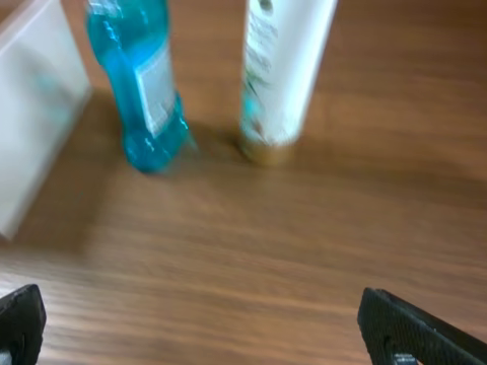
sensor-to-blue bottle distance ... 0.187 metres.
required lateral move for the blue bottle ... Left.
